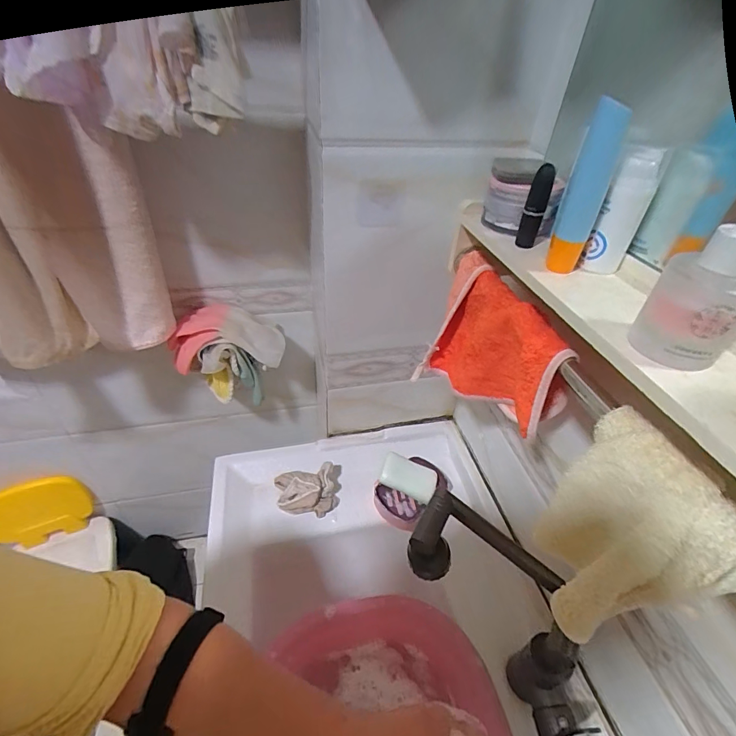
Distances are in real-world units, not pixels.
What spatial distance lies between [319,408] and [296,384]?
107mm

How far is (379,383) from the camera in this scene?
0.701m

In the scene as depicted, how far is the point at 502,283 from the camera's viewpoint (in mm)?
437

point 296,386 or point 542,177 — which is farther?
point 296,386

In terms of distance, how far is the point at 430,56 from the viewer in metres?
0.358

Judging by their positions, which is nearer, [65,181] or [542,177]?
[542,177]

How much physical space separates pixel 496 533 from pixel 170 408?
829 mm

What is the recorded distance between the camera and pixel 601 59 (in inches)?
14.78

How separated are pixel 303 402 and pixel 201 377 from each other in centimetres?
27.2

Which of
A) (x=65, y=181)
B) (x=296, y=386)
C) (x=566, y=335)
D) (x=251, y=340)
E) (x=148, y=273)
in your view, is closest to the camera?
(x=566, y=335)

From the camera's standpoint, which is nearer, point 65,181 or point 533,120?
point 533,120

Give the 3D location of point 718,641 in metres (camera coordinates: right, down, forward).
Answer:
(0.300, 0.235, 0.331)

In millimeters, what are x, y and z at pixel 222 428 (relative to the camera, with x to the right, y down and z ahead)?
(-399, 167, 1051)

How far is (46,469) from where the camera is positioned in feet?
3.239

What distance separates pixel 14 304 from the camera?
52.8cm

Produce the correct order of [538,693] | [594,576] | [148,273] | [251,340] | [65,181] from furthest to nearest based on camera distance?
1. [251,340]
2. [148,273]
3. [65,181]
4. [538,693]
5. [594,576]

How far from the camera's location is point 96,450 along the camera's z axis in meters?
0.993

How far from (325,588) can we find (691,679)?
1.557 ft

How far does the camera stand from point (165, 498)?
1.186 m

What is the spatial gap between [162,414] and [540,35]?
3.323 ft

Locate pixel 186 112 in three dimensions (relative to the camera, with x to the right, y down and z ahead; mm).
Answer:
(-207, -291, 436)

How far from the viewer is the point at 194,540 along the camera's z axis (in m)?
1.355

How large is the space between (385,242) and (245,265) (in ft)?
1.181
